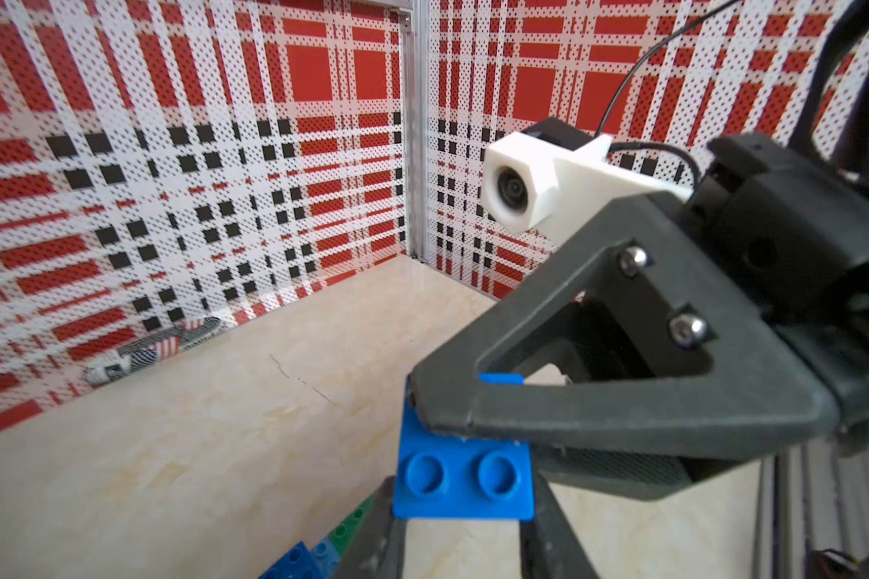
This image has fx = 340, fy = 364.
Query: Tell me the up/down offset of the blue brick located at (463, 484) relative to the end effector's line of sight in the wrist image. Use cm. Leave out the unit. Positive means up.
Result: +1.6
